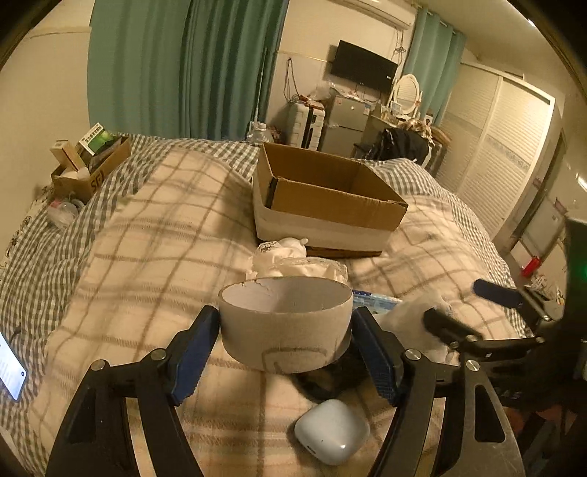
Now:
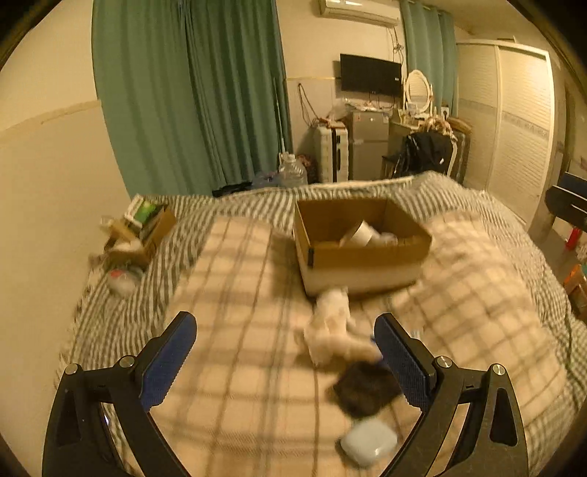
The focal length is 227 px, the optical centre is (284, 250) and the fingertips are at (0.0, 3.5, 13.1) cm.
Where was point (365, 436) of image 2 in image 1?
[326, 424]
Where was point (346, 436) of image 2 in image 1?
[302, 422]
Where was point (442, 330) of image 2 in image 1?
[412, 304]
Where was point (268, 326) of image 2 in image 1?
[207, 265]
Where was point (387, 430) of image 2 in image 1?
[354, 419]
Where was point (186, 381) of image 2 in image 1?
[96, 322]
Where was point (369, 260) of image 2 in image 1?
[335, 214]
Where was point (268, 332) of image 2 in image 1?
[205, 272]
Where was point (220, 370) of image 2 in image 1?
[139, 311]
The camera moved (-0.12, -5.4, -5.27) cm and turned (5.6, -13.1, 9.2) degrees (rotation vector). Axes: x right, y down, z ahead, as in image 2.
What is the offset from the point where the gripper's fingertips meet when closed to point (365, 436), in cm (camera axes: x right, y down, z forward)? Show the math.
In image 1: (326, 424)
Lens distortion: too large to triangulate
Depth ≈ 15.0 cm
Right of the camera ≈ 7.6 cm
Down from the camera ≈ 17.6 cm
From the fingertips = (right, down, depth) − fingertips = (7.6, 17.6, 15.0) − (0.0, 3.5, 13.1) = (7.6, 14.1, 1.9) cm
Between the fingers? no
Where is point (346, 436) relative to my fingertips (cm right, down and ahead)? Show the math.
In image 1: (302, 422)
Lens distortion: too large to triangulate
Depth ≈ 15.6 cm
Right of the camera ≈ 6.0 cm
Down from the camera ≈ 17.8 cm
From the fingertips = (right, down, depth) − fingertips = (6.0, 17.8, 15.6) − (0.0, 3.5, 13.1) = (6.0, 14.3, 2.5) cm
Between the fingers? no
